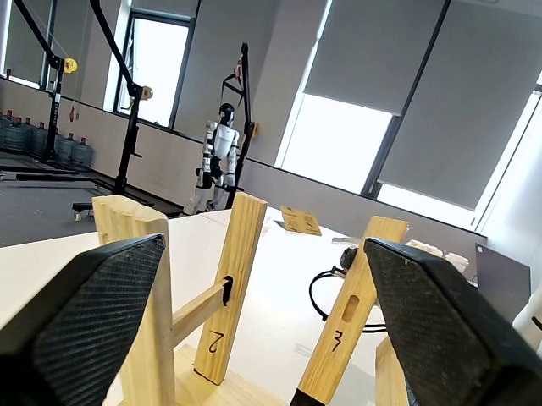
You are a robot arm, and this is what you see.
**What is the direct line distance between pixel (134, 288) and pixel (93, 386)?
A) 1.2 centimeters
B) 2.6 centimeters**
B

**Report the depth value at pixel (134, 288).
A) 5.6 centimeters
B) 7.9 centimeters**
B

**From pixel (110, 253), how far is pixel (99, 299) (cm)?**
1.2 centimeters

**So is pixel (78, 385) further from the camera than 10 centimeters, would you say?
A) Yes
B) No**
B

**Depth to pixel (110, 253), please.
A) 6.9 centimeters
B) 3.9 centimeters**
A

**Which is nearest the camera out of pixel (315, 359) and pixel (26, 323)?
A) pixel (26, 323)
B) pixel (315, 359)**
A

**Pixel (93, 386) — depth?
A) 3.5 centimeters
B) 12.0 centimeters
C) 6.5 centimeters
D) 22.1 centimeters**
C

